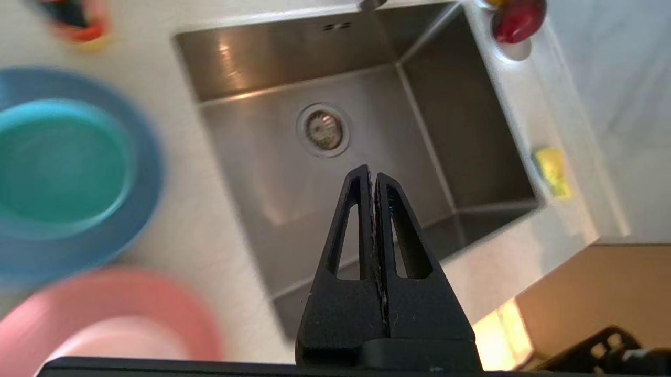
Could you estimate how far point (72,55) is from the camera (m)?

about 0.356m

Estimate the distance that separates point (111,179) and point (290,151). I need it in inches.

about 14.5in

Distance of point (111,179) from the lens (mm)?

about 330mm

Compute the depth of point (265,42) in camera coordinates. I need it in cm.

about 50.6cm

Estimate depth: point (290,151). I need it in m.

about 0.669m

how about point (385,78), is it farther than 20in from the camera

yep

